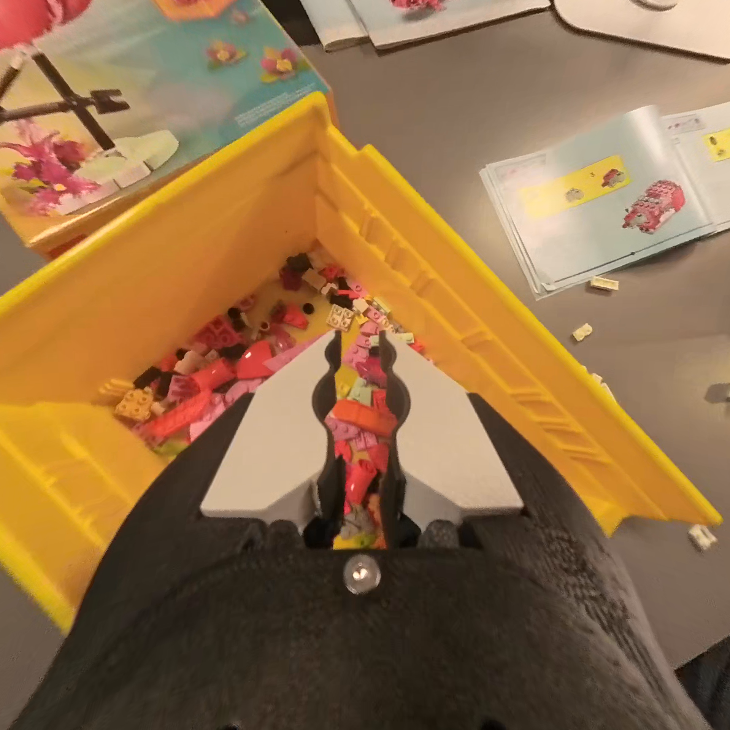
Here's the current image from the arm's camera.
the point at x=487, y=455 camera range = 75 millimetres
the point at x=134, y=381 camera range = 202 millimetres
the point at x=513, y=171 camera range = 275 millimetres
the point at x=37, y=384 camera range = 148 millimetres
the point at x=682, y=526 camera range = 253 millimetres
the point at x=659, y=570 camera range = 245 millimetres
